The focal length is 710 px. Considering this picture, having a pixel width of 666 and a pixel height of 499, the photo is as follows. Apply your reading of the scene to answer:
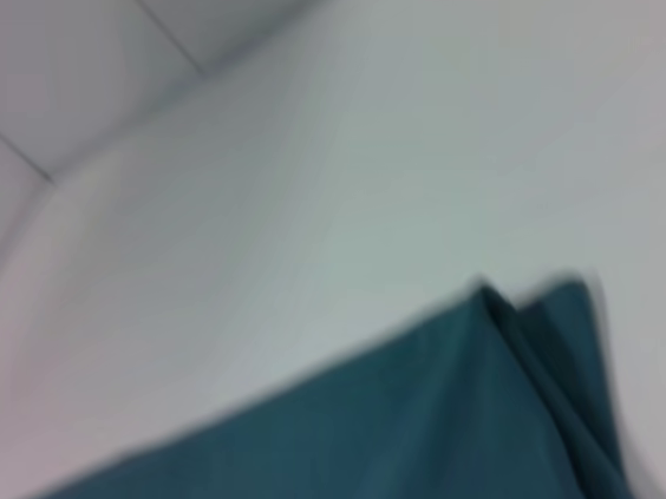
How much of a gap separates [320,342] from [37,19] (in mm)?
796

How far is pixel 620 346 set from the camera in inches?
13.16

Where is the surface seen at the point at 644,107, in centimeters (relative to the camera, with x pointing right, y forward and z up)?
(18.7, 42.8, 8.5)

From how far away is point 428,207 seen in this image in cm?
50.9

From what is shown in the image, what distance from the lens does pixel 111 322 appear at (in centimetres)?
75.6

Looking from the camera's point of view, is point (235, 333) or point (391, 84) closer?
point (235, 333)

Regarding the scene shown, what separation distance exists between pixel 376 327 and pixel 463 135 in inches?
6.87

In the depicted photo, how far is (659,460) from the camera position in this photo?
0.290 metres

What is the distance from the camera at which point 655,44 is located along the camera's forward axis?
460mm

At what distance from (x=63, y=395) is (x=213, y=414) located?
26.6 cm

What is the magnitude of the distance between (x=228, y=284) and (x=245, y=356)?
0.111 meters

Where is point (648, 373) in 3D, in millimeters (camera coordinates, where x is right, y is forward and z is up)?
(140, 317, -55)

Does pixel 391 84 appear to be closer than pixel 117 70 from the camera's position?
Yes

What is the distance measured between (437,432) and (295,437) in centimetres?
11.2

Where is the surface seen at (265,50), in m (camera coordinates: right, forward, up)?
(-0.095, 1.008, 0.280)

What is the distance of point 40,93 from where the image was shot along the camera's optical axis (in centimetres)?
114.4

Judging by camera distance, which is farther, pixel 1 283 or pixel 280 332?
pixel 1 283

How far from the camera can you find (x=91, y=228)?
3.352 feet

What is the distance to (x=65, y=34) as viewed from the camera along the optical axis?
1.055 m

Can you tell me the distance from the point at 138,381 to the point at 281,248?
17.0 centimetres

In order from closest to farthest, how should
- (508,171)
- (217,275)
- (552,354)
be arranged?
1. (552,354)
2. (508,171)
3. (217,275)

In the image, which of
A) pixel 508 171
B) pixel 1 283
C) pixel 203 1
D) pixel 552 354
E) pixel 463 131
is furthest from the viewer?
pixel 1 283

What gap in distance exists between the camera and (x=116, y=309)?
0.770 metres
